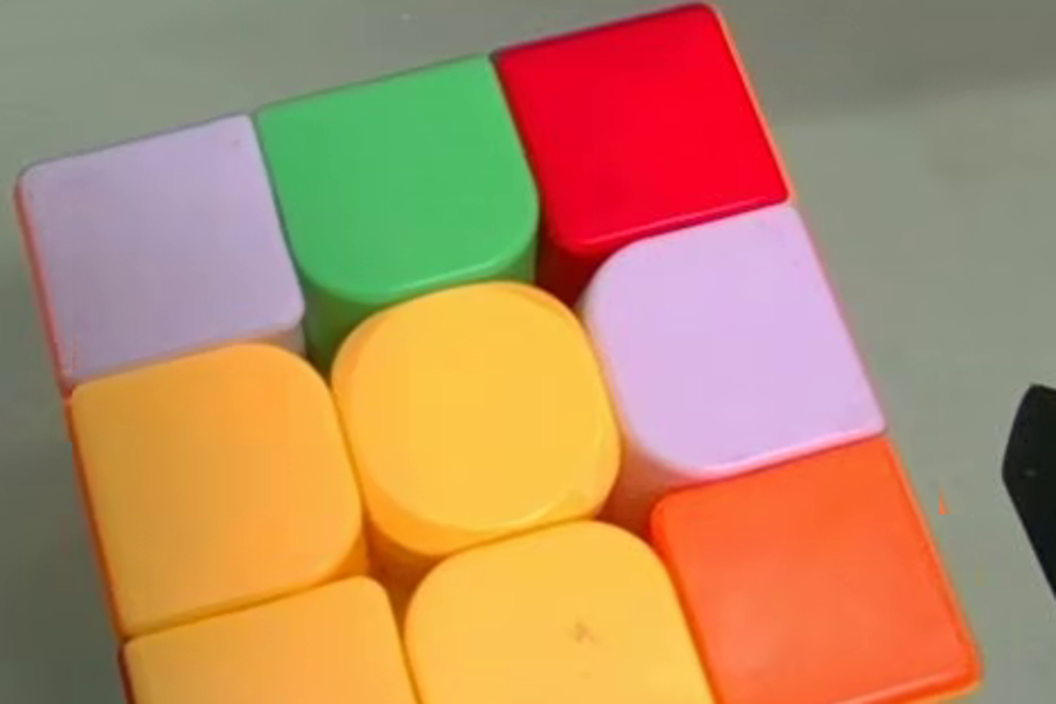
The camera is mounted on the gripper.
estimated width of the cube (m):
0.019
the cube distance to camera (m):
0.101
